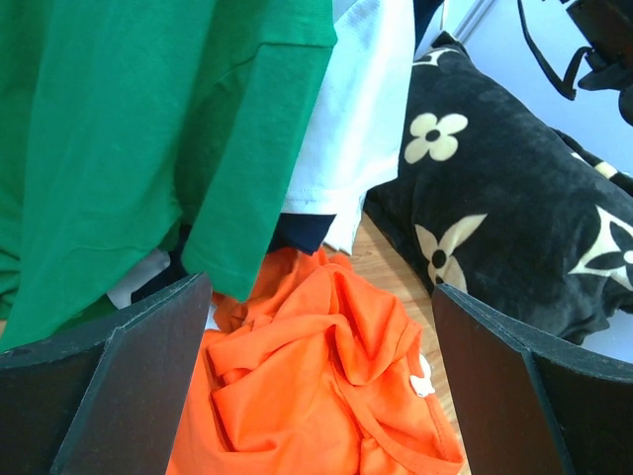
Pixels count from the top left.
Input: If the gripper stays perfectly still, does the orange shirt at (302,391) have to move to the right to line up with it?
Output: Yep.
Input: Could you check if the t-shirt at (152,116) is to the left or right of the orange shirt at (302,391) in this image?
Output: Left.
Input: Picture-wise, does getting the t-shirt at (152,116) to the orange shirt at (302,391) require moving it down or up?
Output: Down.
